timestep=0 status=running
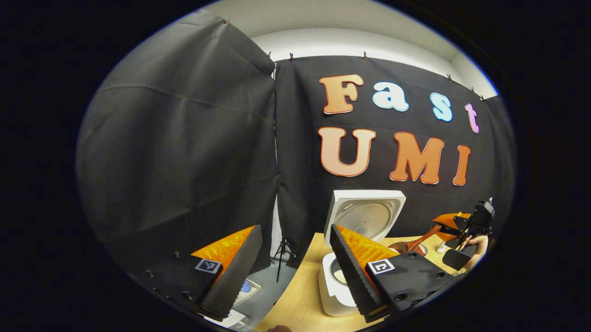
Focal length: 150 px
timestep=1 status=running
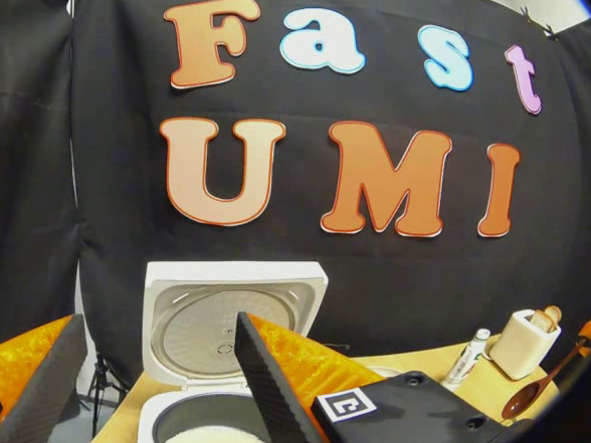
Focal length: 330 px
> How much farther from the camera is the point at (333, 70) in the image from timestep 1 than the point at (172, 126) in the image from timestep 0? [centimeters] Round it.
46
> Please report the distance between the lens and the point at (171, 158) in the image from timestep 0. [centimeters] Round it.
28
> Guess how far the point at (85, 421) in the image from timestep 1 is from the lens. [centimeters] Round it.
92
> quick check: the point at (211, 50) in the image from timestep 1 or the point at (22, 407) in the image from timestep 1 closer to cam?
point at (22, 407) in the image from timestep 1
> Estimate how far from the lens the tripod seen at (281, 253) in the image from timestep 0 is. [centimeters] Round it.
106
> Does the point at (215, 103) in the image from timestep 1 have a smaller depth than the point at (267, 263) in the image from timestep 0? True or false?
True
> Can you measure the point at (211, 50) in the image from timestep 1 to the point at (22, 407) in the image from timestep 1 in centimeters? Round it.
87
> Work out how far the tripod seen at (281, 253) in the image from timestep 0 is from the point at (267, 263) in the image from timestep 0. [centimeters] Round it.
20
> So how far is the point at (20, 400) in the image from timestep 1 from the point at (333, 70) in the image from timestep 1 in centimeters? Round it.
85
